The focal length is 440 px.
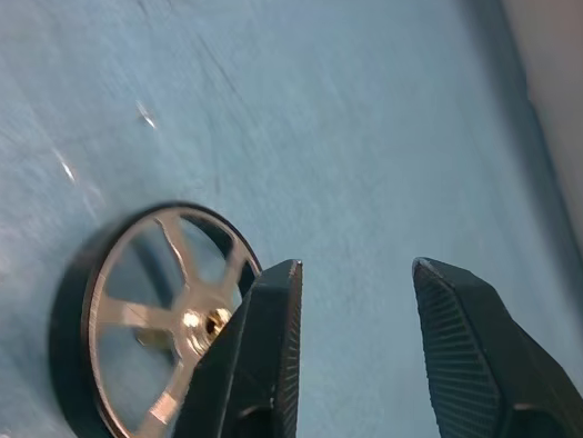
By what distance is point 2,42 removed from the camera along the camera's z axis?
0.506 feet

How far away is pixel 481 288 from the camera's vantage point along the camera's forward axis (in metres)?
0.080

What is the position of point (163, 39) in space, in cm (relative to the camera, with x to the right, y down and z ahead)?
(-5.7, -8.1, 20.0)

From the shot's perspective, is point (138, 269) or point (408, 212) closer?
point (138, 269)

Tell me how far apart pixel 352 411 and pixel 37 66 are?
0.215 m

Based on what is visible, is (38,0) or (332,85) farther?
(332,85)

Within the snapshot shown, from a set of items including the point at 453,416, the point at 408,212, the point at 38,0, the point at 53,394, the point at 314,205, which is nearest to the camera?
the point at 453,416

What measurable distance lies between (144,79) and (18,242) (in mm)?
85

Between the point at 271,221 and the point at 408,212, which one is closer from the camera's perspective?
the point at 271,221

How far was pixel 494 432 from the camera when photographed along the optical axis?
0.199 ft

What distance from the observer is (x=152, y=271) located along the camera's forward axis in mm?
165

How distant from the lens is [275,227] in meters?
0.224

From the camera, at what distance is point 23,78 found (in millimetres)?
156

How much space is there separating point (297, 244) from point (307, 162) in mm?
49

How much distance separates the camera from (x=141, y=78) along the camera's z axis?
0.188 m

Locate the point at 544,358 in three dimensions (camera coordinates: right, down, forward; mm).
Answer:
(38, 21, 65)

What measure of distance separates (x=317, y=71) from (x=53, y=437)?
229mm

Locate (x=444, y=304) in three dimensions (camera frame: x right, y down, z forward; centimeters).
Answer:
(2.9, 1.6, 8.2)

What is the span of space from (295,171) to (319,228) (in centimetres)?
3.4

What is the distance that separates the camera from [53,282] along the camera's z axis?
0.478 feet

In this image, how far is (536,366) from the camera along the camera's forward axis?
63mm

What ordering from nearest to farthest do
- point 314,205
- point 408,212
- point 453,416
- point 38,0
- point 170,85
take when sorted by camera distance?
1. point 453,416
2. point 38,0
3. point 170,85
4. point 314,205
5. point 408,212
